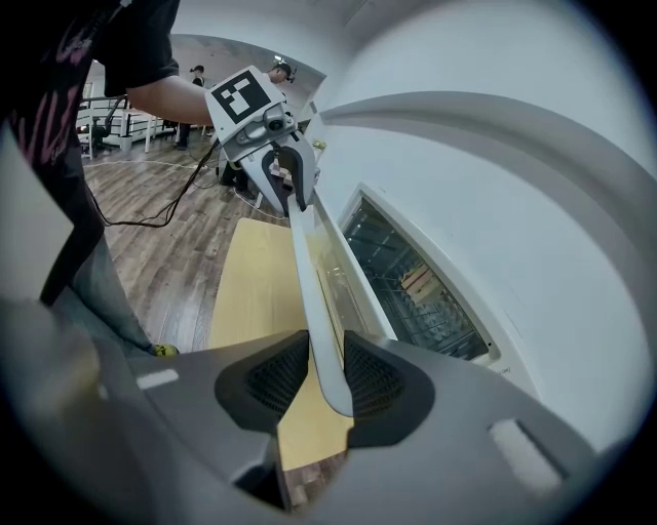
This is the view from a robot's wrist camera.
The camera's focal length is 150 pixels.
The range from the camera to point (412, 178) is 25.0 inches.
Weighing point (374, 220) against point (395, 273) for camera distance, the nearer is point (374, 220).
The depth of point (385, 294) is 19.1 inches.
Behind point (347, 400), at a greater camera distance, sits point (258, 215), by 67.8 inches.
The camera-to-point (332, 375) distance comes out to 3.4 inches.
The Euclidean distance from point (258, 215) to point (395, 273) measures 70.8 inches.
